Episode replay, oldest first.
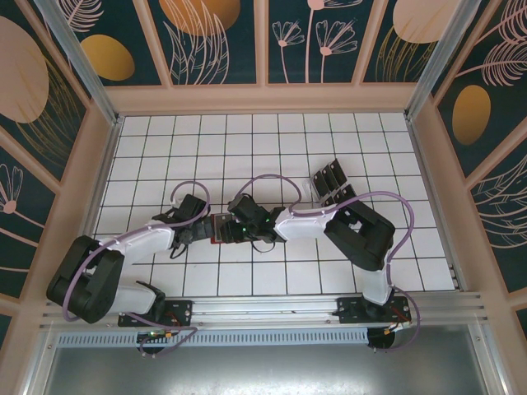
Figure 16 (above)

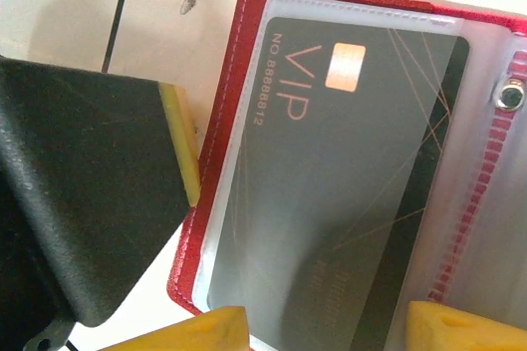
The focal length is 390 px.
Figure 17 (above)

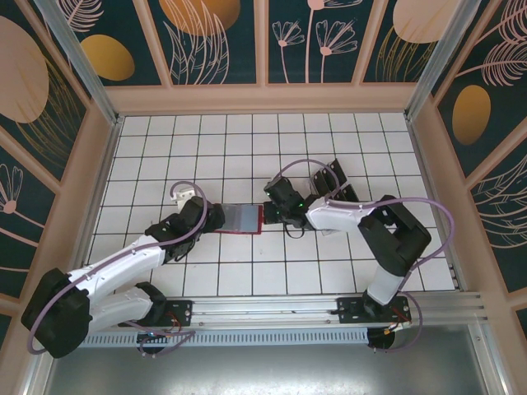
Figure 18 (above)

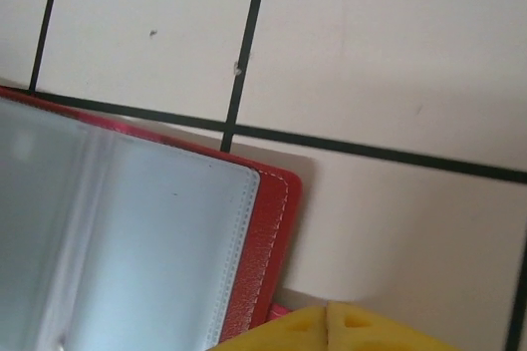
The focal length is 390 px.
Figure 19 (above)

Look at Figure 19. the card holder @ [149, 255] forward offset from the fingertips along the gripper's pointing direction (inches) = 1.6
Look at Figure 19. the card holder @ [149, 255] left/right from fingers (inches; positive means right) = -2.4
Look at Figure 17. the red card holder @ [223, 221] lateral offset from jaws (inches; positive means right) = -1.2
